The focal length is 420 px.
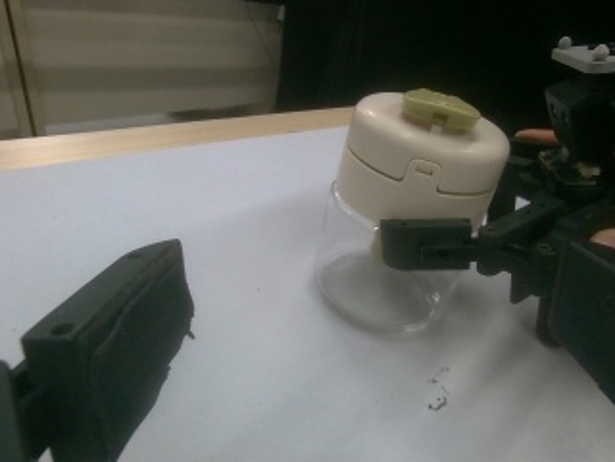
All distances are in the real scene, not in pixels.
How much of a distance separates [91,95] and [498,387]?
1.466 m

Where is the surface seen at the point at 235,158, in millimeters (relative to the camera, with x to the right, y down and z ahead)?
(-66, -66, 388)

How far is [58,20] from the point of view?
1.187m

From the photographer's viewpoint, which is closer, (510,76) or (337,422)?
(337,422)

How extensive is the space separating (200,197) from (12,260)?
0.126 metres

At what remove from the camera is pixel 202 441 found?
0.562 ft

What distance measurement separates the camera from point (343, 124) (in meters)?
0.579

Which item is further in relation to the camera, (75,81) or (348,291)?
(75,81)

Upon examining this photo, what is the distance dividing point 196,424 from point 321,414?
54 millimetres

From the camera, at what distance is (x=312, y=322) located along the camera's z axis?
0.234 m

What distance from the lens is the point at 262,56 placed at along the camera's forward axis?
1.663m

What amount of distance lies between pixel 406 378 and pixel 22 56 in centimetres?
138.9

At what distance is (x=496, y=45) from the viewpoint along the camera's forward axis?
0.770 metres

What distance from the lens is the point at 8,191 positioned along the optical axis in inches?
11.46

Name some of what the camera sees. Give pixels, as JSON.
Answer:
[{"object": "see-through jar", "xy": [373, 280]}]

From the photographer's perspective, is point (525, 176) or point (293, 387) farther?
point (525, 176)

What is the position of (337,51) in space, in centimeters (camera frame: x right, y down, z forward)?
(9.9, -58.8, 135.9)

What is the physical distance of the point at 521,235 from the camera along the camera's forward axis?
6.75 inches
